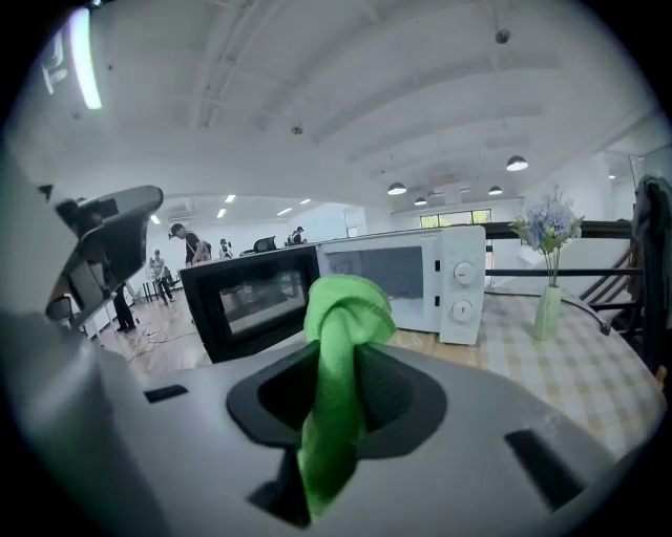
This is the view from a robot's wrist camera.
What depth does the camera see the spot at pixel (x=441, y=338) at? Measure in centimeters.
28.9 centimeters.
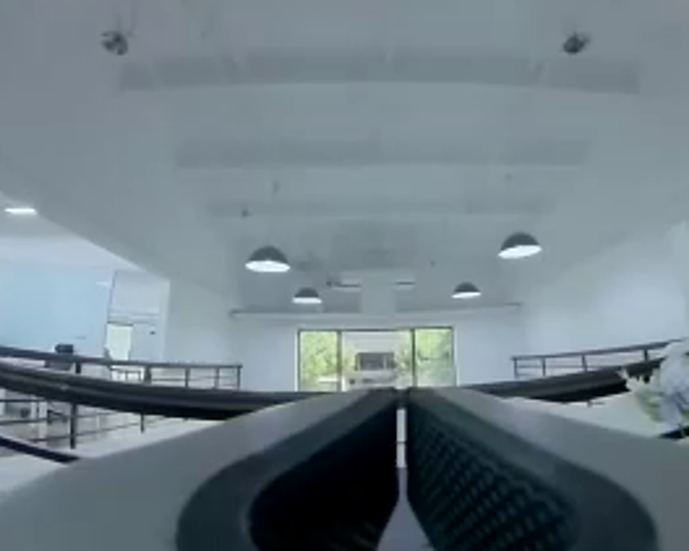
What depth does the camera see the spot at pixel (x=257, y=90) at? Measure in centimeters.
341.4 centimeters.
